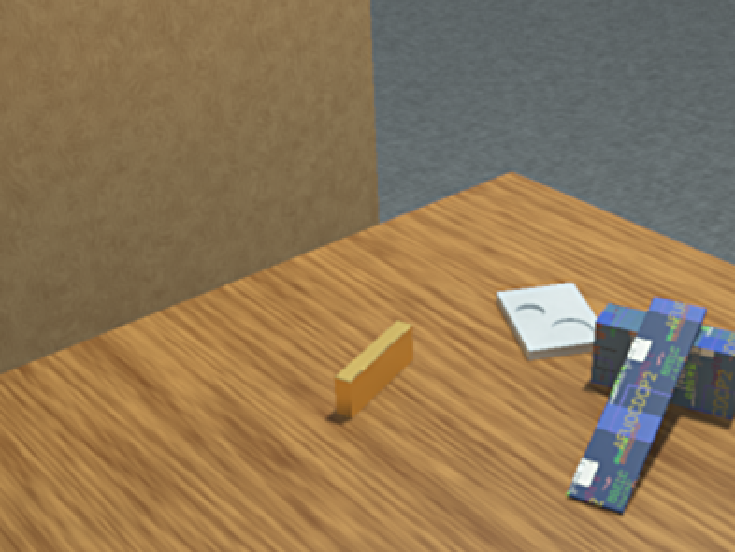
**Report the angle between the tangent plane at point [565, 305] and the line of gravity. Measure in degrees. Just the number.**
90

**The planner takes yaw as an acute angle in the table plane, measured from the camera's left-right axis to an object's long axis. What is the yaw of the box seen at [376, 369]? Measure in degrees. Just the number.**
58

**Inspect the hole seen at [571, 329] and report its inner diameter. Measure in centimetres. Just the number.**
4

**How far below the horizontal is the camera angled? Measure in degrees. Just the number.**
29

